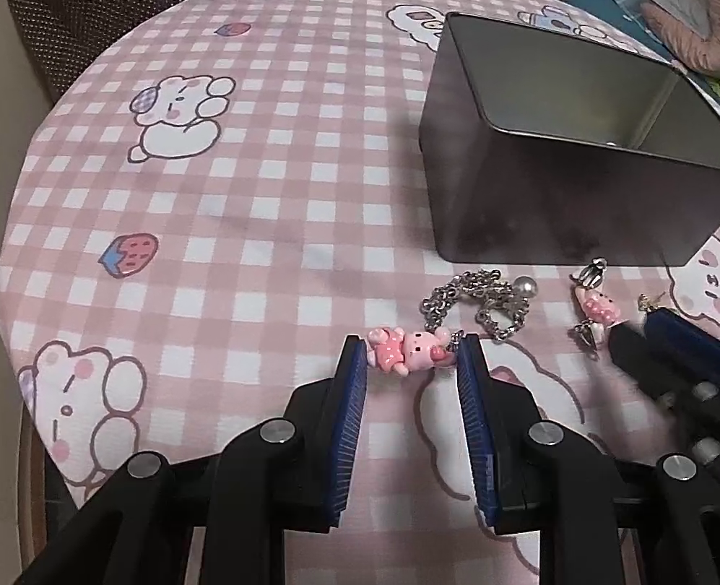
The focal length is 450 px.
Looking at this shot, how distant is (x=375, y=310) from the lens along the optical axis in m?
0.168

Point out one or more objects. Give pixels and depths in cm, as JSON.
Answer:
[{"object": "pink bear charm", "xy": [405, 351], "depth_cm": 14.5}]

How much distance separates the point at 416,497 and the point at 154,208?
0.518 ft

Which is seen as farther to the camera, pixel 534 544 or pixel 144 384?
pixel 144 384

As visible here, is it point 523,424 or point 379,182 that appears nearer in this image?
point 523,424

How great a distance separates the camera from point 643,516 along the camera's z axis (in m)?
0.063

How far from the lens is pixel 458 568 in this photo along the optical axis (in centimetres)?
12.0

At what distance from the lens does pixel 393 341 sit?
0.479ft

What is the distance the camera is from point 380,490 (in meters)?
0.133

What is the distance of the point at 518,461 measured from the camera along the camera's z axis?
2.97 inches

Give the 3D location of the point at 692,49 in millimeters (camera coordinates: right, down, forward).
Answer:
(1055, -759, 979)

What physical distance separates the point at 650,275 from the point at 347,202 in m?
0.152

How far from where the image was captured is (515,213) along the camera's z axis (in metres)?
0.157

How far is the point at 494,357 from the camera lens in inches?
6.34

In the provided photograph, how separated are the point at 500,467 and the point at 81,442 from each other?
0.446ft

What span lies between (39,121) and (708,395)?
1.145m

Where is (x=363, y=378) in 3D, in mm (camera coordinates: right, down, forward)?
(1, 24, 123)

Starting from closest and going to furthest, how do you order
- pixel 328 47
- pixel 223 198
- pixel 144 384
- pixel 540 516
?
1. pixel 540 516
2. pixel 144 384
3. pixel 223 198
4. pixel 328 47
